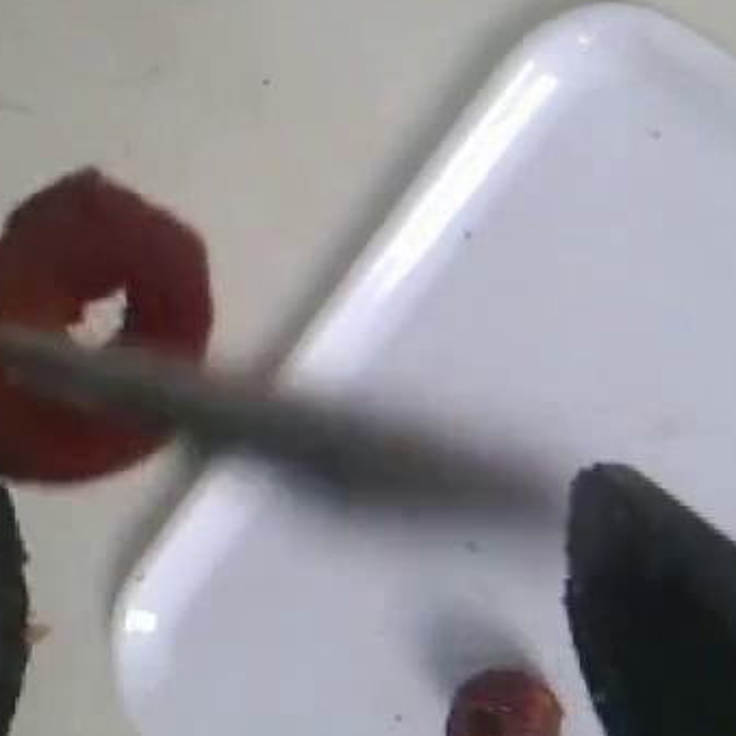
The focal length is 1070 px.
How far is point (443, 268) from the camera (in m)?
0.31
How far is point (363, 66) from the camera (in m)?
0.33
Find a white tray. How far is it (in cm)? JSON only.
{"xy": [650, 265], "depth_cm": 27.1}
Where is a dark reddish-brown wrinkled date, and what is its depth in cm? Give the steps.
Pixel: (504, 715)
Endpoints: (448, 726), (559, 726)
Size in pixels = 559 - 448 = 111 px
Physical size ~ 2.7 cm
Depth = focal length * physical size / size in pixels = 1070 * 2.7 / 111 = 26.0 cm
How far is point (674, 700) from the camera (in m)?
0.09
